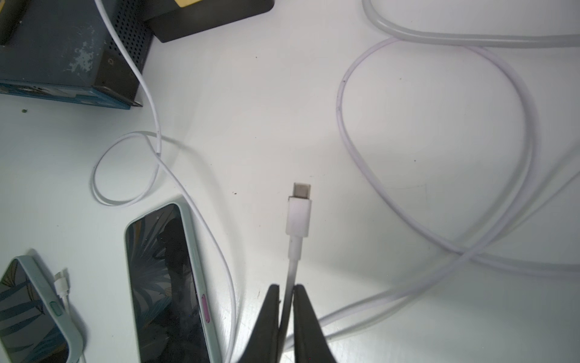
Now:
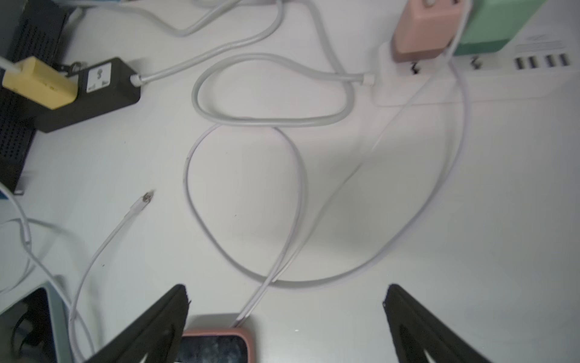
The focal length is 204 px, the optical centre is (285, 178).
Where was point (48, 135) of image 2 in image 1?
[166, 44]
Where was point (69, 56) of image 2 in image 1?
out of view
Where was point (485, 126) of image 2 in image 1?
out of view
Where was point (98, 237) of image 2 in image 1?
[228, 161]
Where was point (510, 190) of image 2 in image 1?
out of view
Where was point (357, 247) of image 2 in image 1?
out of view
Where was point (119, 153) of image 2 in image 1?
[249, 70]
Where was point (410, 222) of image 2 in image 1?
out of view
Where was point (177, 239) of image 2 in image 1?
[328, 178]
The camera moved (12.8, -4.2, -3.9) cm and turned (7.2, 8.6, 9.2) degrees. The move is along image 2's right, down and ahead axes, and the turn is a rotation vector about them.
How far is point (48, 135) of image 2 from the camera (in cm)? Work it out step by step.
In image 1: (166, 44)
Lens distortion: small, but non-square pixels can throw off triangulation
Depth by eye ~ 29.8 cm
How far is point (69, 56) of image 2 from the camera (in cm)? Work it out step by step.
In image 1: out of view, so can't triangulate
Depth by eye ~ 33.7 cm
